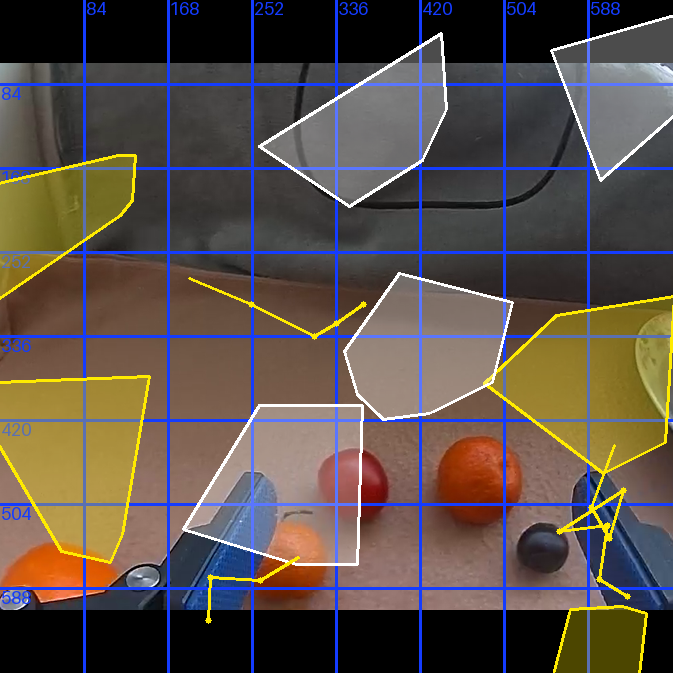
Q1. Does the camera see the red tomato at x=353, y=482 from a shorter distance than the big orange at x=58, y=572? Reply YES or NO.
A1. NO

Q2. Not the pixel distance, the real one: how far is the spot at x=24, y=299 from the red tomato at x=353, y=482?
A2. 10.2 in or so.

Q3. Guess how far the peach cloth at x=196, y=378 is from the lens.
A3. 10.8 in.

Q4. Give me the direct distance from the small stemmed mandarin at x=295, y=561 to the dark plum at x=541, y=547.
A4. Roughly 4.1 in in a straight line.

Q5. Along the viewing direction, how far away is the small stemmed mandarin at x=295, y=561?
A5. 6.7 in.

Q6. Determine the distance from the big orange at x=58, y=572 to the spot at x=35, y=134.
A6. It's about 11.7 in.

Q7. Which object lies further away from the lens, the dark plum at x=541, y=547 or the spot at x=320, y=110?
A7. The spot at x=320, y=110 is further.

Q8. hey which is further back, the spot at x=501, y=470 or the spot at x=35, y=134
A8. That's the spot at x=35, y=134.

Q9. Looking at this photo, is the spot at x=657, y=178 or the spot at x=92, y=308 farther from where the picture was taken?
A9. The more distant is the spot at x=92, y=308.

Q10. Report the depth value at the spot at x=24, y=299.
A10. Its depth is about 11.4 in.

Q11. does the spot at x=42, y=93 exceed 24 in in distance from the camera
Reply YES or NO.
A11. NO

